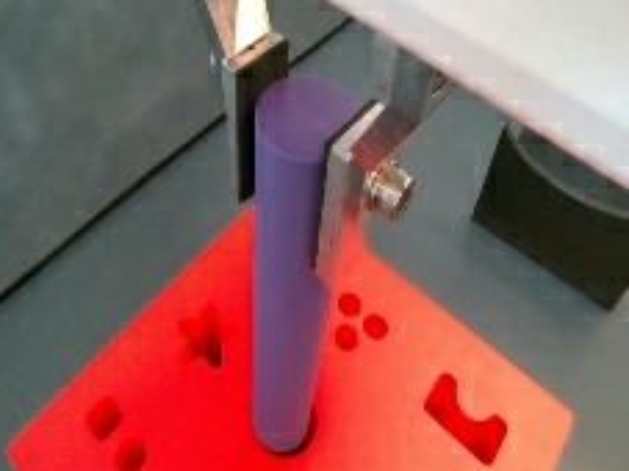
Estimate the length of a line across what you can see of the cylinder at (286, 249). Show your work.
True span ≈ 14.7 cm
Opposite edges: (258, 436), (312, 77)
Apparent span = √((312 − 258)² + (436 − 77)²) = 363 px
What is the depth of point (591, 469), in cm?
28.1
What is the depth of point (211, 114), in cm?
45.3
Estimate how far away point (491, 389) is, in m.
0.253
